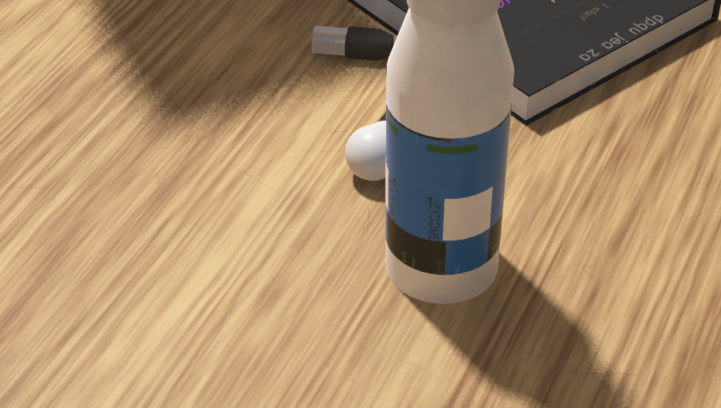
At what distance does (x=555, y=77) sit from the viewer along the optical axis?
58.7 centimetres

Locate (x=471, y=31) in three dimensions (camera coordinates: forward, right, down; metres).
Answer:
(0.443, 0.035, -0.054)

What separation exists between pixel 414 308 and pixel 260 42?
0.18 meters

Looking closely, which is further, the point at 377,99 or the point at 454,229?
the point at 377,99

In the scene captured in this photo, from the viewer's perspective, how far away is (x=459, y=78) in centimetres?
44.8

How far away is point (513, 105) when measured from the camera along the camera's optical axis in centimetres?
59.3

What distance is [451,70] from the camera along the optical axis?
447 mm

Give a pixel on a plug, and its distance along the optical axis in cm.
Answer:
[353, 42], 61.7 cm

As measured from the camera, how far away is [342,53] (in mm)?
622

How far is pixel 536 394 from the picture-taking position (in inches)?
18.97

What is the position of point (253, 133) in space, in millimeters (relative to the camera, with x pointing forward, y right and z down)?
(588, -45, -30)

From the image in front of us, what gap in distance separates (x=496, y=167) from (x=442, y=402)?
82 millimetres

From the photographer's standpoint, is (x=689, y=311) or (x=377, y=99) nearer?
(x=689, y=311)

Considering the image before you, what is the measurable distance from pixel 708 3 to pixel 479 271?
0.677 ft

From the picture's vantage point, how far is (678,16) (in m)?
0.63

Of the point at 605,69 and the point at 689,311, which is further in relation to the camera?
the point at 605,69

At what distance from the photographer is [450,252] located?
49.6 cm

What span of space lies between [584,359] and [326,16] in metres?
0.23
